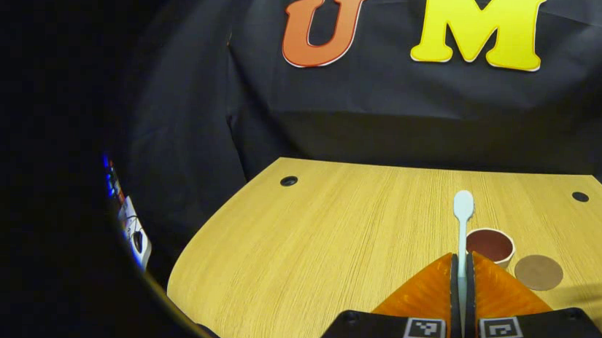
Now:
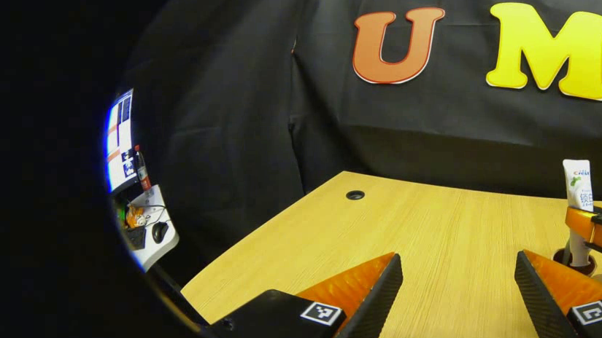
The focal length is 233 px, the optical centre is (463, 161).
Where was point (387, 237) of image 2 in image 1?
[315, 221]
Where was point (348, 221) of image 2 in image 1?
[281, 208]
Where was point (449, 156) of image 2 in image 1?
[377, 135]
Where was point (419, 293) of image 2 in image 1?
[343, 274]
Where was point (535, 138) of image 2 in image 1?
[463, 111]
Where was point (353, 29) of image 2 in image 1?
[284, 16]
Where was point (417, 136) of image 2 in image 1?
[344, 117]
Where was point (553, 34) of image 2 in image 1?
[481, 6]
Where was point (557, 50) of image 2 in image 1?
[485, 22]
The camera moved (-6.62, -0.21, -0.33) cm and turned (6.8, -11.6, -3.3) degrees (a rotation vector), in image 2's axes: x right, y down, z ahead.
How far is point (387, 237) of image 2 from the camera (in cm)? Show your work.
In image 1: (315, 221)
Lens distortion: too large to triangulate
Depth by eye ≈ 39.2 cm
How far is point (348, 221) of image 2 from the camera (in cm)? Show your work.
In image 1: (281, 208)
Lens distortion: too large to triangulate
Depth by eye ≈ 41.8 cm
